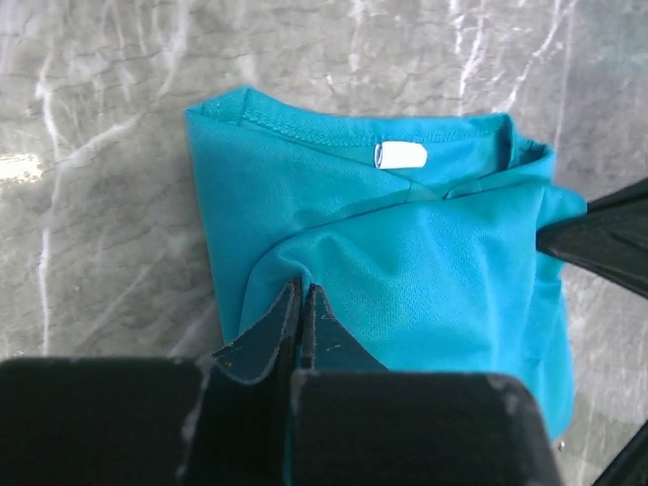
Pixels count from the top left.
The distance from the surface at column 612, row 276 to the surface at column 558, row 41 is 0.173 m.
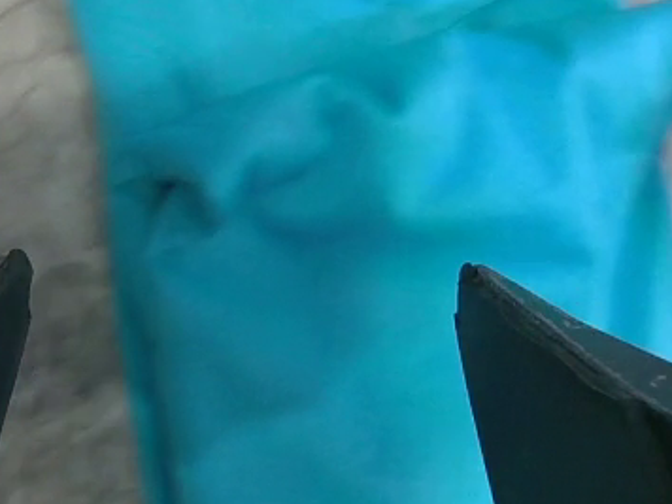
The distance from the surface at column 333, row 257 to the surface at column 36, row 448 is 0.087 m.
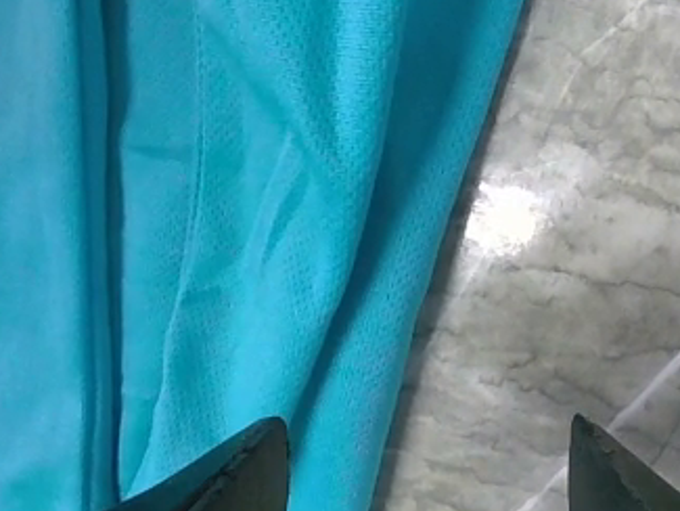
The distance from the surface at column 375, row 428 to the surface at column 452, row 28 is 0.086 m.
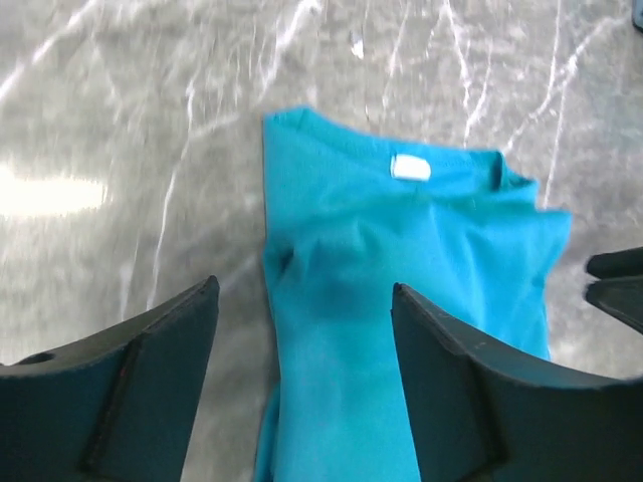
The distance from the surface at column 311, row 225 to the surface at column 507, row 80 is 0.221 m.
